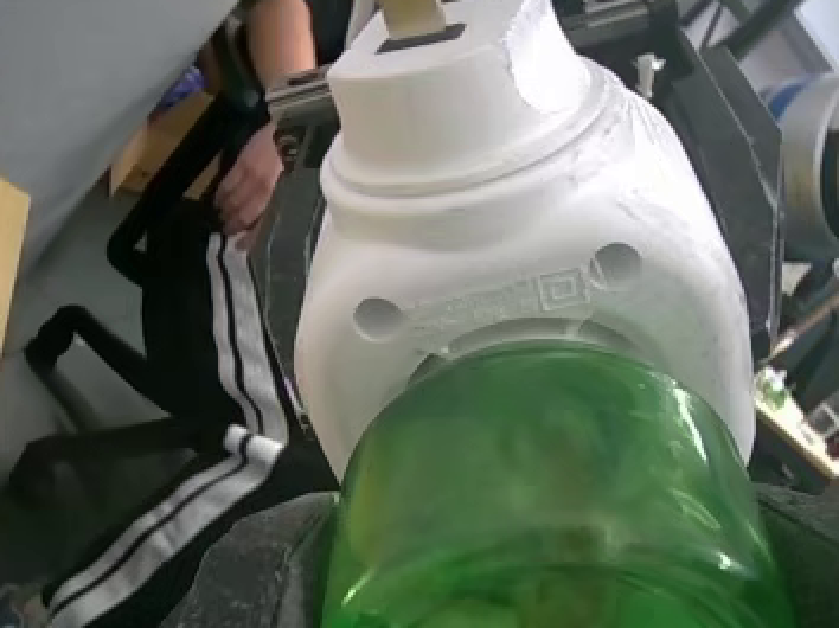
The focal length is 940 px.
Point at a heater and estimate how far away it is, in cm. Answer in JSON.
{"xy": [513, 235], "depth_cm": 9.6}
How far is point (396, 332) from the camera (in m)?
0.102
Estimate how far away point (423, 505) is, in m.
0.079
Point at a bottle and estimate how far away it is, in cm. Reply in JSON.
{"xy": [536, 591], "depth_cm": 7.6}
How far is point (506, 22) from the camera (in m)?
0.097
